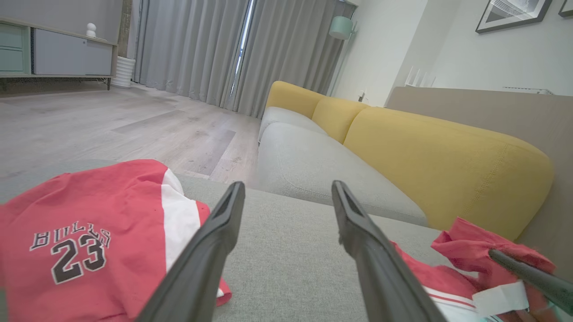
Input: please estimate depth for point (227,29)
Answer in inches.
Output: 123.6
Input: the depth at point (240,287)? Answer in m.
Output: 0.218
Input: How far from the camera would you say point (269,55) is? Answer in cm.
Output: 331.8
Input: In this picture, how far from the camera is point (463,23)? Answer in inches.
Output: 61.7
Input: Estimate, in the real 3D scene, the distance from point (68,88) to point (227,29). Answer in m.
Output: 2.123
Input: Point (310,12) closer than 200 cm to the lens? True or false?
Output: False.
